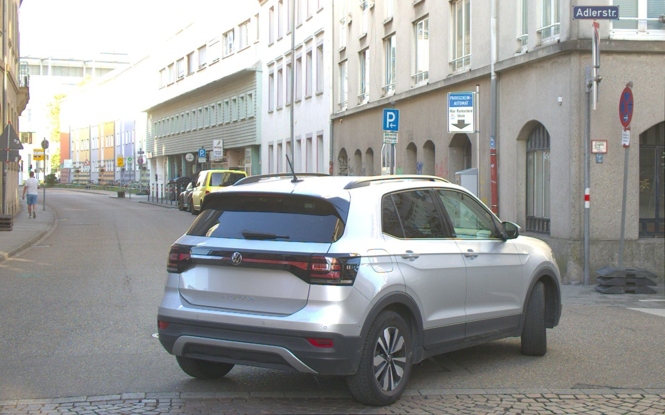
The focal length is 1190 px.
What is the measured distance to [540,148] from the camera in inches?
801

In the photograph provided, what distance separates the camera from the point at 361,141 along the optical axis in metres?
36.0

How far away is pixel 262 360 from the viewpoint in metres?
7.85

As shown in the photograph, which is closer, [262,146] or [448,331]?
[448,331]

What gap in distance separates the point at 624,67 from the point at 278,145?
117ft

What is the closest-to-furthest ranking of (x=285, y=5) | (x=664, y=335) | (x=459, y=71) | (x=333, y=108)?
(x=664, y=335), (x=459, y=71), (x=333, y=108), (x=285, y=5)

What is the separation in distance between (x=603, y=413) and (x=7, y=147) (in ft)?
90.5

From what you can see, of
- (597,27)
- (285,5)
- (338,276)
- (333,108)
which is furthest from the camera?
(285,5)

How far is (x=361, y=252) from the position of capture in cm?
791

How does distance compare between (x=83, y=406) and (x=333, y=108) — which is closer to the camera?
(x=83, y=406)

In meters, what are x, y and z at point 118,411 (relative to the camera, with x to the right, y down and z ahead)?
(-1.44, 1.41, 8.07)

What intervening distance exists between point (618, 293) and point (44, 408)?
10481 millimetres

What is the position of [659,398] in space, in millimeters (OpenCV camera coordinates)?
(2416, 1422, 8706)

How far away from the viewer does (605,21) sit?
1628 cm

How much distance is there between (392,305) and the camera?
318 inches

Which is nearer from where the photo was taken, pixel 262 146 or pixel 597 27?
pixel 597 27

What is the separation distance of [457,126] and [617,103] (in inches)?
179

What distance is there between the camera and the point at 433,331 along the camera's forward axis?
841 cm

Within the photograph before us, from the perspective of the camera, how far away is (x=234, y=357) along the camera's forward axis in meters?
8.03

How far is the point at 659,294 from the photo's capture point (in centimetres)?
1683

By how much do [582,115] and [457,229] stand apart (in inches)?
380

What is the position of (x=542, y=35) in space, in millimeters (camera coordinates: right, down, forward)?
(3513, -2758, 19623)

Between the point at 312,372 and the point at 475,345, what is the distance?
1864 millimetres
